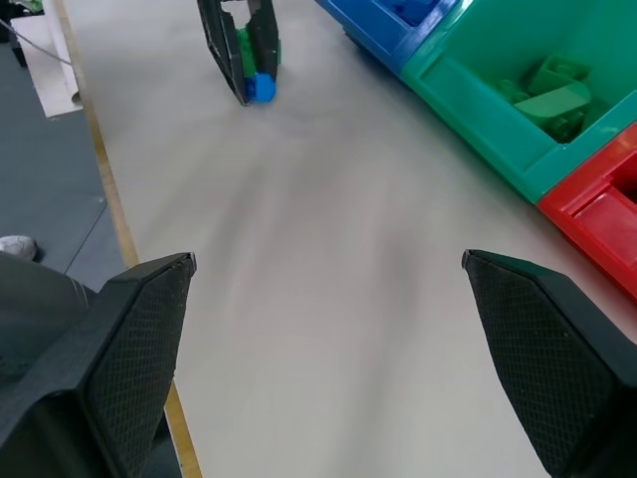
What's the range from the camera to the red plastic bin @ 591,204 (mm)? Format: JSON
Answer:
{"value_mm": 187}
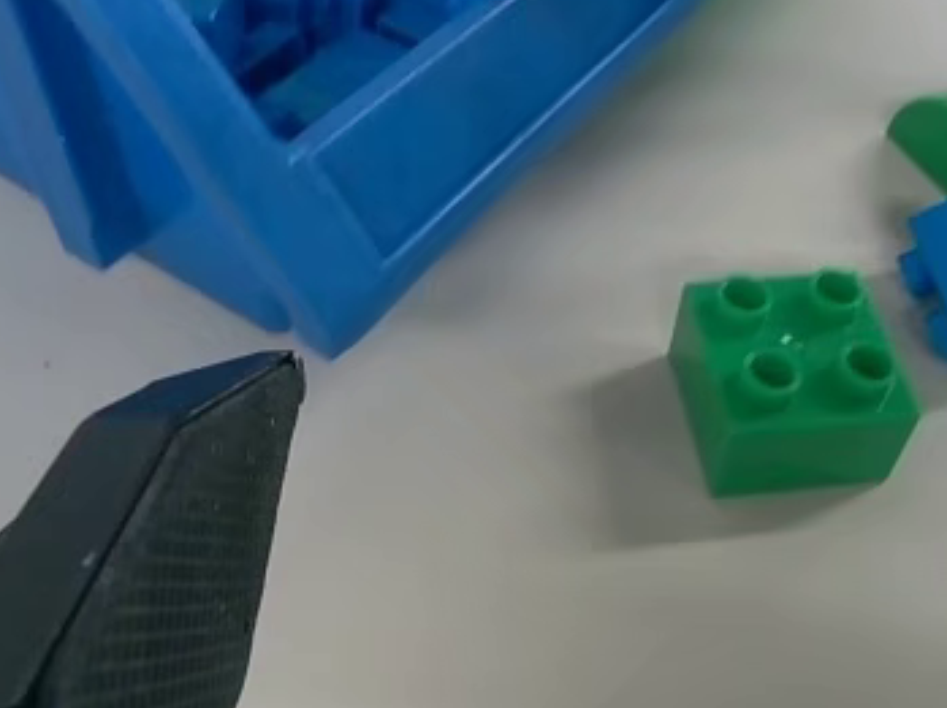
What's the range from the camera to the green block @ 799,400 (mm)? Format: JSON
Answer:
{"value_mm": 170}
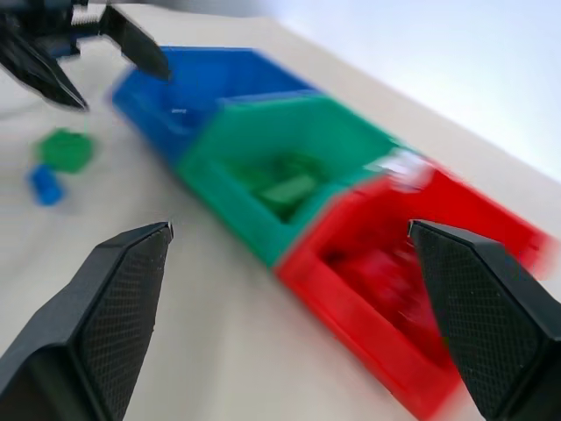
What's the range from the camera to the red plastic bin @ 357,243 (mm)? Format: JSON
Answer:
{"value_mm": 250}
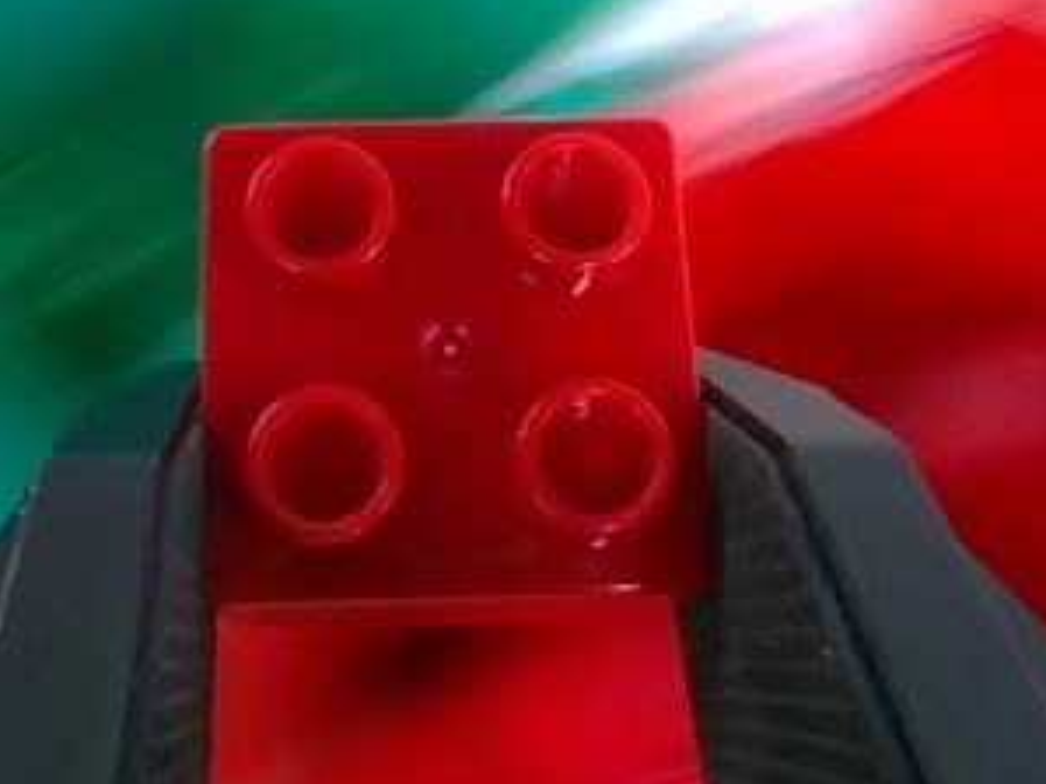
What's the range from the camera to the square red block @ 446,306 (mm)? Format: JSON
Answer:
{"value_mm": 88}
